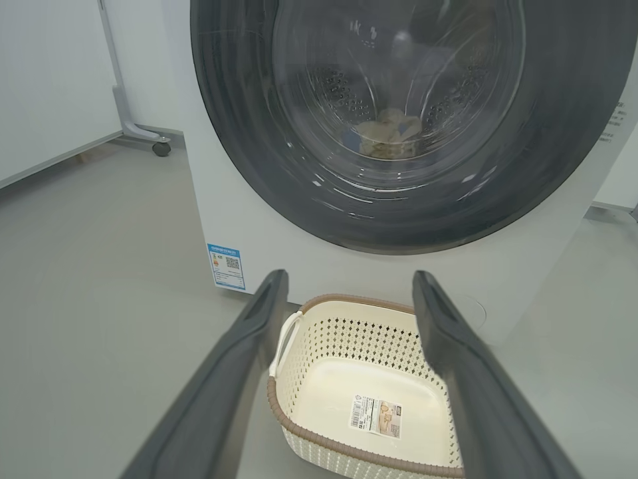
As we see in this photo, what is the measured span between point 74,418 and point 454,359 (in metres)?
0.638

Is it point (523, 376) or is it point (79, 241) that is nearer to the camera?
point (523, 376)

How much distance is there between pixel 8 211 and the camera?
3.161 ft

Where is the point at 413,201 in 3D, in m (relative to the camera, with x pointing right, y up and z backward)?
(0.128, 0.050, -0.423)

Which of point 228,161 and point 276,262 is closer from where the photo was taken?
point 228,161

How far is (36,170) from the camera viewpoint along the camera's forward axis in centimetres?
107.0

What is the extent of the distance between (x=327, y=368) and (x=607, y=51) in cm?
56.3

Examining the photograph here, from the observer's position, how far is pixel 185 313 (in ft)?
2.202

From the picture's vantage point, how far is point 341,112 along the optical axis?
1.426 ft

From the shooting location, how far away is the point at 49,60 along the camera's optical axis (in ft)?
3.276

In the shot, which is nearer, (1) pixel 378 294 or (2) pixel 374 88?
(2) pixel 374 88

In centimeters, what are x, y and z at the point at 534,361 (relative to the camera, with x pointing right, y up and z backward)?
(41.4, -23.6, -58.1)

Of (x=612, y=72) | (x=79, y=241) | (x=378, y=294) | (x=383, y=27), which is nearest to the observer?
(x=612, y=72)

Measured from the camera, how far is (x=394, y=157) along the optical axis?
0.436 meters

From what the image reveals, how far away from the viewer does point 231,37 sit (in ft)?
1.232

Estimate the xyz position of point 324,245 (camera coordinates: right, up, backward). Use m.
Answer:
(0.011, -0.011, -0.543)

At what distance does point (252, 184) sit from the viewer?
1.535 feet

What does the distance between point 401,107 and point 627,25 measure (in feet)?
0.762

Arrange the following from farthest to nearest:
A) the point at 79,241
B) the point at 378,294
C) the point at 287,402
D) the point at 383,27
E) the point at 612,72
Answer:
the point at 79,241 → the point at 378,294 → the point at 287,402 → the point at 383,27 → the point at 612,72

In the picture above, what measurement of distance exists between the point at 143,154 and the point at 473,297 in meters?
1.307

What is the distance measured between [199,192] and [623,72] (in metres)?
0.569

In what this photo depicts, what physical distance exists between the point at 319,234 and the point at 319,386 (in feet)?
0.845

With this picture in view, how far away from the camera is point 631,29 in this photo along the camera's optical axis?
249 mm
